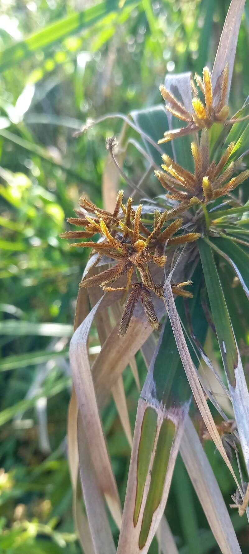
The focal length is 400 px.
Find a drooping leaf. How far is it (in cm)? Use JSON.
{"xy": [93, 413], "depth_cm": 12.7}
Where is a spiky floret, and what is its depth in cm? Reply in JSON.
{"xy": [131, 252], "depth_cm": 11.5}
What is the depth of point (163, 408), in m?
0.119
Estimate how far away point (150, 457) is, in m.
0.117
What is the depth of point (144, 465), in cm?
11.7
